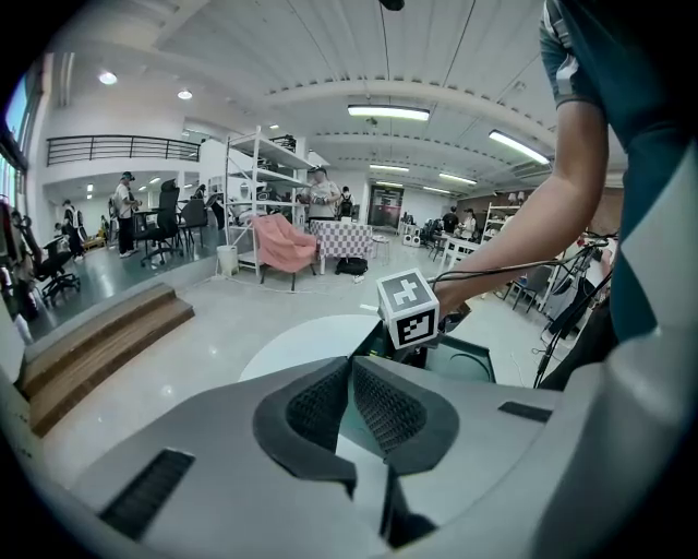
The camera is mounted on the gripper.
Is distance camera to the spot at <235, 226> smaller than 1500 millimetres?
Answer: No
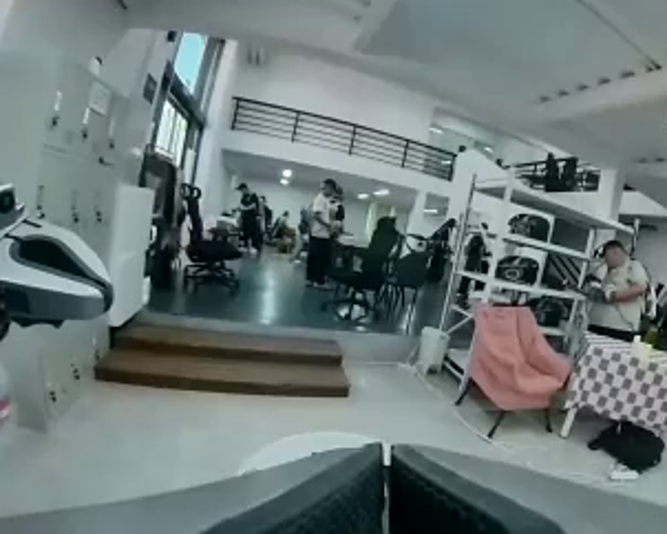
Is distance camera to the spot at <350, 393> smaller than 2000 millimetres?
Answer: No
